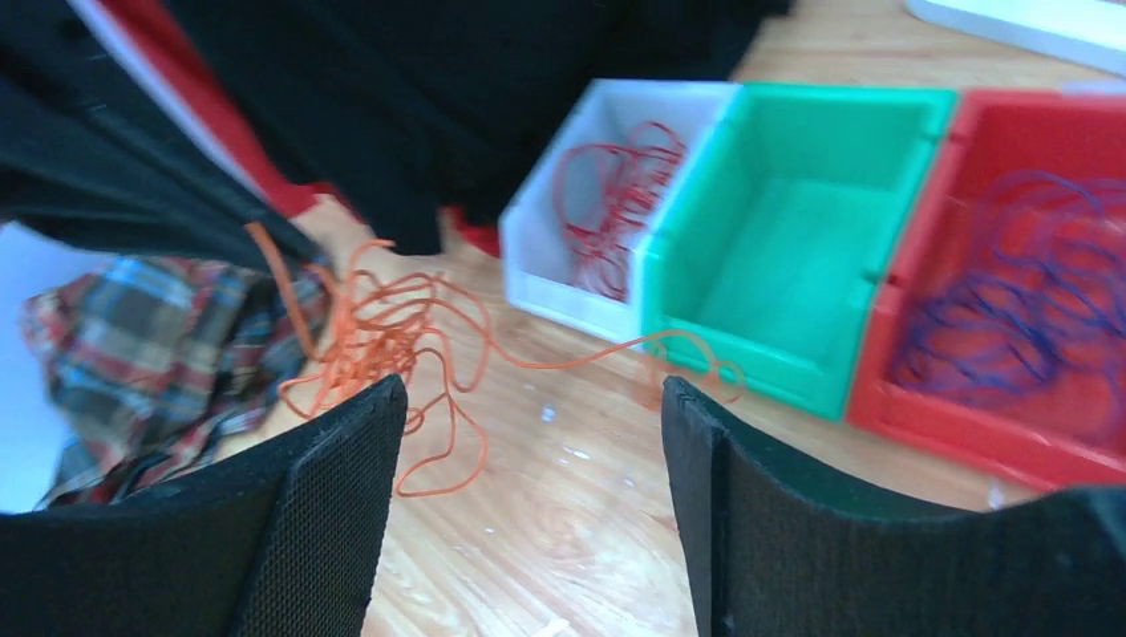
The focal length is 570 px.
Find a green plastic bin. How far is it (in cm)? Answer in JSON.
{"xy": [776, 238], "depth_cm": 38.9}
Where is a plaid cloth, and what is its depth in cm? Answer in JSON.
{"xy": [162, 339], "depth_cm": 51.1}
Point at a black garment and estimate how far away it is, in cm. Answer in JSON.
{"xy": [404, 98], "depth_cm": 34.6}
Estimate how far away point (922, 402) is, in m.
0.261
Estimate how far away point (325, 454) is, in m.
0.095
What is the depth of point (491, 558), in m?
0.366
